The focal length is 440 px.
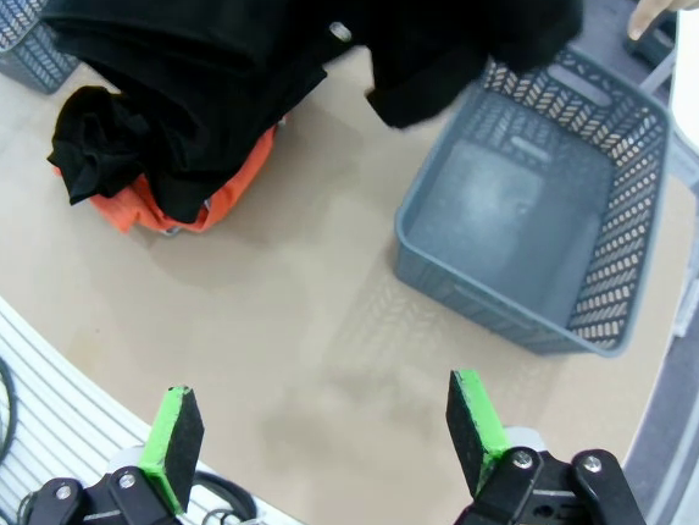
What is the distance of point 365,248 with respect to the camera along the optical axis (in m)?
0.467

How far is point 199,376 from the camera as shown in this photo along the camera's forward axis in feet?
1.401

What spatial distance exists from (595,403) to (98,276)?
58.0 cm

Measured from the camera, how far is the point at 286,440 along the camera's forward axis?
1.351 ft

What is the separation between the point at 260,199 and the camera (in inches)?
18.91

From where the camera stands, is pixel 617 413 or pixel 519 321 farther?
pixel 617 413

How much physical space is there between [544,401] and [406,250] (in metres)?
0.238

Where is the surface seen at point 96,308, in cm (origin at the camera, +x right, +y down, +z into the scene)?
(-28.4, 5.0, 44.3)

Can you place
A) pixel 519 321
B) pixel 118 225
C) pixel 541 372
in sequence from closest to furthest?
1. pixel 519 321
2. pixel 118 225
3. pixel 541 372

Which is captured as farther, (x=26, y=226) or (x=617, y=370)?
(x=26, y=226)

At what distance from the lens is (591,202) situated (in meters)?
0.484

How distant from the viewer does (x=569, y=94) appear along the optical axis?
1.502 ft

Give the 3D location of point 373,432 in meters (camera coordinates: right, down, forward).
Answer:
(0.024, 0.167, 0.415)

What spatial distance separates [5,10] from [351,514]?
0.905 meters

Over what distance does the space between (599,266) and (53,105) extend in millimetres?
749

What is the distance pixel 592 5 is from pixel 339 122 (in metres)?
2.152

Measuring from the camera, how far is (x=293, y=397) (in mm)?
424

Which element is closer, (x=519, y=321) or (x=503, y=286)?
(x=519, y=321)

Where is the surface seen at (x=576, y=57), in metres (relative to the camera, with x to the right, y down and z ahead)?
(0.249, -0.226, 0.408)

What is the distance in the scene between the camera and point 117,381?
0.422m

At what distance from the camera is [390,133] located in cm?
50.6

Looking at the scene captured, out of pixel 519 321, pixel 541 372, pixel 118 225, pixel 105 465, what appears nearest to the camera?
pixel 519 321

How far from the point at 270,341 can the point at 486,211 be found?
271 millimetres
